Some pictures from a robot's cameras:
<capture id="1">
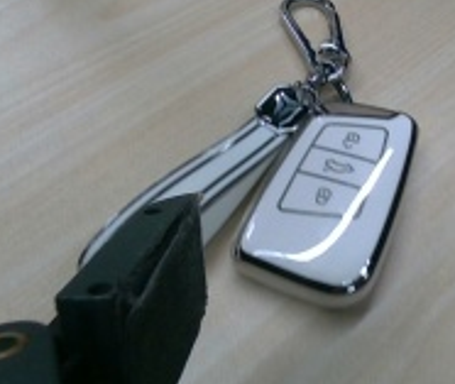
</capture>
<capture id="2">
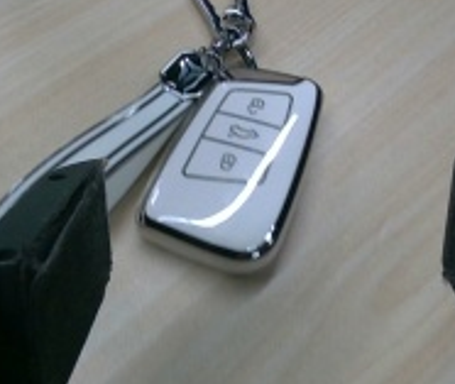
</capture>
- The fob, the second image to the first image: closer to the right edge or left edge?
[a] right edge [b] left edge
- a
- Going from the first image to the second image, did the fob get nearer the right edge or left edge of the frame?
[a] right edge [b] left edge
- b
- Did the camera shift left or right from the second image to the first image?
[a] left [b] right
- a
